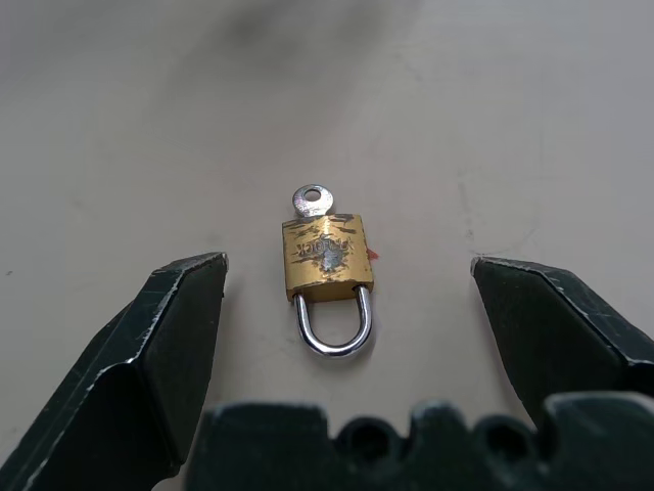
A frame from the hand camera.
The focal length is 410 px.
Input: how wide the brass padlock @ (328,268) is (inches)? Answer in JSON.
Output: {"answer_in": 0.9}
Input: How far into the scene is the brass padlock @ (328,268), counting from the camera (inches)? Answer in JSON.
Output: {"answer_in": 4.2}
